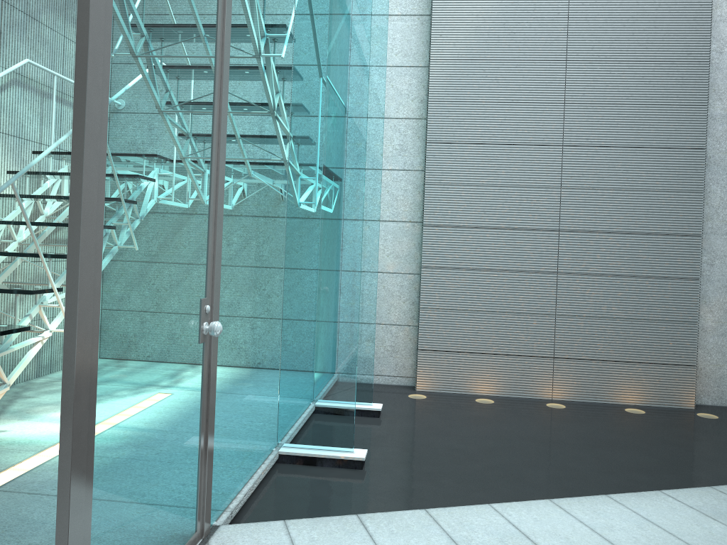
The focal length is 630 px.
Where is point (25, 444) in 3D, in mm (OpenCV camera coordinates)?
(-1591, 912, 2960)

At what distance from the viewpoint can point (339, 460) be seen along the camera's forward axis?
2.99 metres

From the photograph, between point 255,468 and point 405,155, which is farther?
point 405,155

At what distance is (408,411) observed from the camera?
4.09m

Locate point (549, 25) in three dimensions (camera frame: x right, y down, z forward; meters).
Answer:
(1.36, -1.66, 4.62)

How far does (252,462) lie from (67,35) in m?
3.52

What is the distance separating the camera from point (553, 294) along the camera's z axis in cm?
461

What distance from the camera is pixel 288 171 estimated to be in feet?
10.1

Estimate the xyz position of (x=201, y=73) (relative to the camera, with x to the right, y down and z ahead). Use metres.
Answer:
(-0.49, -0.54, 1.92)

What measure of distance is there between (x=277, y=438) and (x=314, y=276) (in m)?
0.82

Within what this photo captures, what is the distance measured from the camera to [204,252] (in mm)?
2011

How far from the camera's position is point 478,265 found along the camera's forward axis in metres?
4.67

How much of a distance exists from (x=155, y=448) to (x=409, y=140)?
3.60 meters

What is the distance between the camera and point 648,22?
453cm

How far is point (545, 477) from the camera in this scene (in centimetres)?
297

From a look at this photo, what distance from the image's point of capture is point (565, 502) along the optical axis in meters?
2.53

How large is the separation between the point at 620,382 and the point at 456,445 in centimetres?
177

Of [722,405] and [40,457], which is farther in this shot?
[722,405]

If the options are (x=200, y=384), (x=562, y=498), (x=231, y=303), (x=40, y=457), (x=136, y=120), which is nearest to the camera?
(x=136, y=120)

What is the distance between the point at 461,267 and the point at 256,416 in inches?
94.0

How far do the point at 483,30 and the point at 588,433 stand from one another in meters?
2.90

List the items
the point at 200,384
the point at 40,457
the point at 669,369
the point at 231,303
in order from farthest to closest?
the point at 669,369
the point at 40,457
the point at 231,303
the point at 200,384

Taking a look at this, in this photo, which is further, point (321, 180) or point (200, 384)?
point (321, 180)
